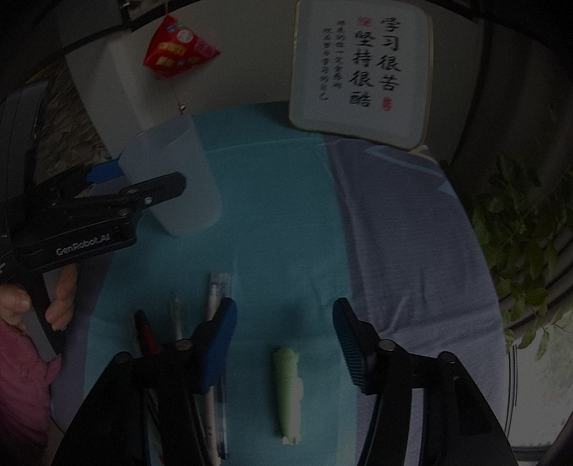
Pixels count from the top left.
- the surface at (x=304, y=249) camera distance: 0.181 metres.
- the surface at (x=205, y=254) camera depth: 0.188 metres.
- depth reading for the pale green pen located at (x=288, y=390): 0.113 metres.
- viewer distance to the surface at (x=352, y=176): 0.224 metres.
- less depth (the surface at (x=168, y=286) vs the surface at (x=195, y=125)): The surface at (x=168, y=286).
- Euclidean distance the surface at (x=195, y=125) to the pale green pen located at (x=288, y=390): 0.432 metres.
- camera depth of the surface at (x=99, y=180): 0.298 metres.
